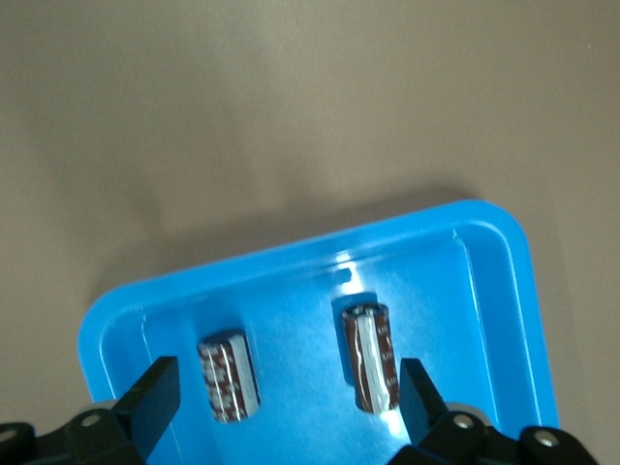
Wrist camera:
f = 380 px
| pixel [53, 37] distance from lens | 214 millimeters |
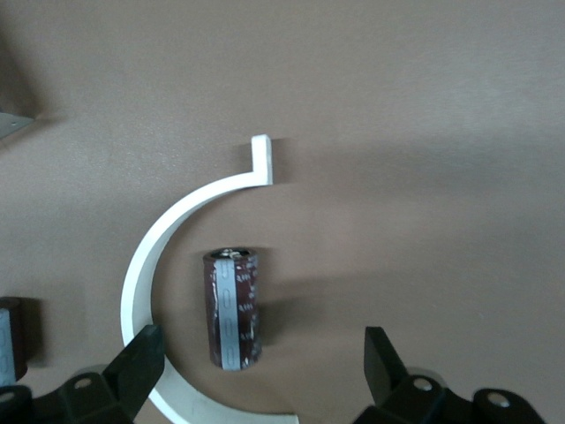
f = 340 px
| pixel [399, 381] distance from lens | 112 millimeters |
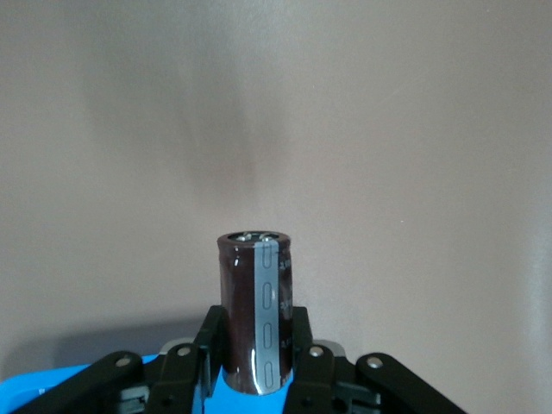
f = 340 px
| pixel [235, 335] distance from lens | 128 millimeters |
